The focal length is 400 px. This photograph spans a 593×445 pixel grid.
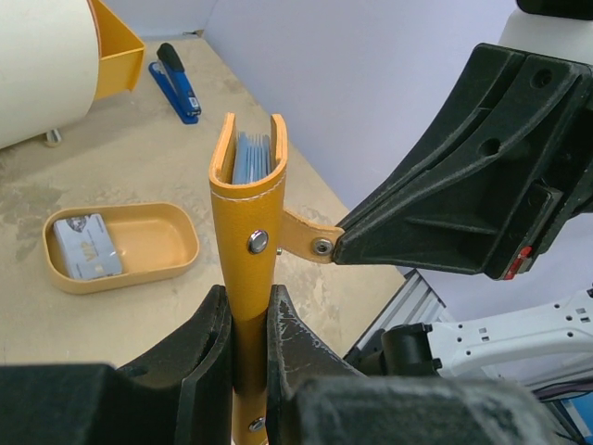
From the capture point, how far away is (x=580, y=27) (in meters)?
0.176

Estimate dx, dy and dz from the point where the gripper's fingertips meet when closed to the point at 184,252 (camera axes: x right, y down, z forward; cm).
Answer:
(-14.6, 1.7, 42.0)

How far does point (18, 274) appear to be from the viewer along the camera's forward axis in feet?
1.437

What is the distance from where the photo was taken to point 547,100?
165mm

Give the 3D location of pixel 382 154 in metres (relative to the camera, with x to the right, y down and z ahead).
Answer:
(0.166, -0.132, 0.788)

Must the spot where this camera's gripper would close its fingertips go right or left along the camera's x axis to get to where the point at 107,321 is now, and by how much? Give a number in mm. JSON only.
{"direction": "left", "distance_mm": 214}

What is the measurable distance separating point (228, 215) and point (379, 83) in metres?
0.714

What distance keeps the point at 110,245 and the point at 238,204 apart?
45.2 cm

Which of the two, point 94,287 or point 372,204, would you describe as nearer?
point 372,204

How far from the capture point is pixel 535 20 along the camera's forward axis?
0.615 feet

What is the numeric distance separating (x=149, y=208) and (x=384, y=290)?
1.520ft

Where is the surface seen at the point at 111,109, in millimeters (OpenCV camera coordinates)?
(-307, -187, 643)

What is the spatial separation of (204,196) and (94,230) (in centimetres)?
20.5

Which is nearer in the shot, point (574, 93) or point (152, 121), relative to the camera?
point (574, 93)

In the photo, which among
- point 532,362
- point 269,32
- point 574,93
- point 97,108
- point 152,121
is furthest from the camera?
point 269,32

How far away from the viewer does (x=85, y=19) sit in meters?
0.407

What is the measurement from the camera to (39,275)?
1.478ft

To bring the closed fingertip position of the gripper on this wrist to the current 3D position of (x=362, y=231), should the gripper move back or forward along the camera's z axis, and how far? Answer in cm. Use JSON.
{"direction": "forward", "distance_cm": 3.1}

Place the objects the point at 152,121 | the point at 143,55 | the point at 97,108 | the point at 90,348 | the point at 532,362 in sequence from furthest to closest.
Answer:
the point at 532,362 → the point at 152,121 → the point at 97,108 → the point at 143,55 → the point at 90,348

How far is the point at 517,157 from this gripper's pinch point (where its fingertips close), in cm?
13.0

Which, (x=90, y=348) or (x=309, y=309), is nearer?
(x=90, y=348)

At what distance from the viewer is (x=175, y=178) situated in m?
0.641

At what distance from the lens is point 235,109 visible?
826 mm

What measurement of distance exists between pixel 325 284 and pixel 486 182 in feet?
1.728

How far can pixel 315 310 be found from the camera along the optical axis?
0.656m

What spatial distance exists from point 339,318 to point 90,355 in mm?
390

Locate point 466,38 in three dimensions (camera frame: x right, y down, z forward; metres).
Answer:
(0.267, -0.290, 0.642)
